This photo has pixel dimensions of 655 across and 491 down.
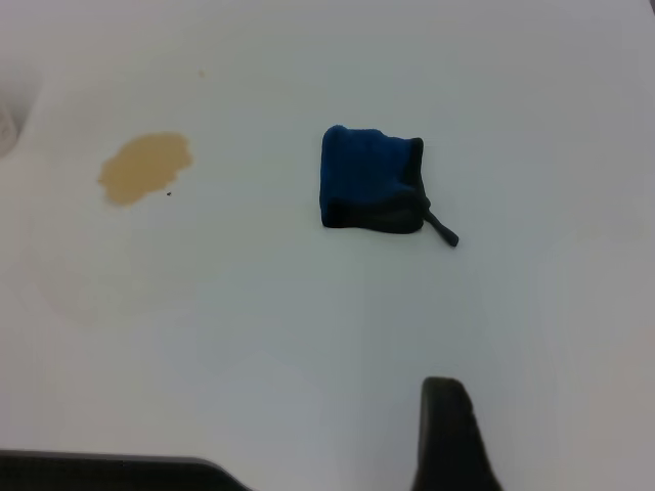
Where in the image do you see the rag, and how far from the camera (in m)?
(368, 175), 0.583 m

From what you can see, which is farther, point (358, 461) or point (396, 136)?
point (396, 136)

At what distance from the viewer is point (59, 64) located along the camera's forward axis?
70.1 centimetres

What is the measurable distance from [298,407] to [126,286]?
187 mm

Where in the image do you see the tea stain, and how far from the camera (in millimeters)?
[146,167], 616 millimeters

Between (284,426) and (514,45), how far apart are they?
1.606 ft

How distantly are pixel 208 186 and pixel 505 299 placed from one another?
293mm

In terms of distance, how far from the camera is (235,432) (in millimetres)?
472

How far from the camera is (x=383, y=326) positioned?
515 mm

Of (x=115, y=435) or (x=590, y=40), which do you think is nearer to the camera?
(x=115, y=435)

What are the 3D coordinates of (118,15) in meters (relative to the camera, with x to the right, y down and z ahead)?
(-0.242, -0.279, 0.746)

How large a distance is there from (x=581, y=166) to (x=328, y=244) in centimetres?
25.8

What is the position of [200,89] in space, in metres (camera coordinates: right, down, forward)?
(-0.131, -0.174, 0.674)

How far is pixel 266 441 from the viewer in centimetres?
46.7

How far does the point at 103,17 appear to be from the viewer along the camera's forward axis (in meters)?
0.744

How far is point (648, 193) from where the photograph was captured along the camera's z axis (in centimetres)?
58.2

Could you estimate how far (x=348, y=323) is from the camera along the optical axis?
518mm

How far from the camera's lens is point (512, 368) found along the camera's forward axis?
493mm

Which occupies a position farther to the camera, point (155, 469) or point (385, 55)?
point (385, 55)
